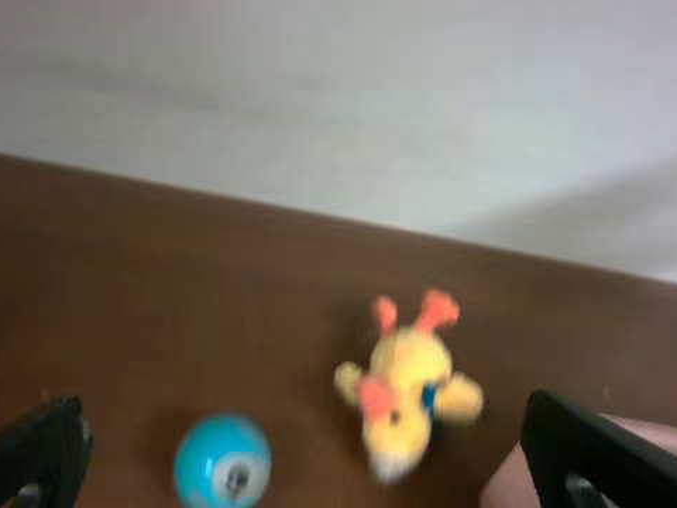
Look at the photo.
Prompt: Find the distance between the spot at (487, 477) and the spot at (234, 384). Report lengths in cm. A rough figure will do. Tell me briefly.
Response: Approximately 21 cm.

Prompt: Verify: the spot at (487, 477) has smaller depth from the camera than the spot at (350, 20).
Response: Yes

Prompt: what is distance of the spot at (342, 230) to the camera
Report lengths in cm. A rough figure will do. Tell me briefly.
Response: Roughly 61 cm from the viewpoint.

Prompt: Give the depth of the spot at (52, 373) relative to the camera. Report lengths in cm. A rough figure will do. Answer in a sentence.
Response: It's 34 cm away.

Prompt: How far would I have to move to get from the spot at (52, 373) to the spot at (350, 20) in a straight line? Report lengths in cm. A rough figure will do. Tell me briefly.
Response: Around 46 cm, point to point.

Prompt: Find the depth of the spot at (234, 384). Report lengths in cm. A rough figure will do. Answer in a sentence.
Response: I'd say 37 cm.

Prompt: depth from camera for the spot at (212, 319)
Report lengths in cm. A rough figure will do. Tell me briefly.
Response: 43 cm from the camera.

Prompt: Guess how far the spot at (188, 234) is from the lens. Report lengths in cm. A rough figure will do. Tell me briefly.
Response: 53 cm from the camera.

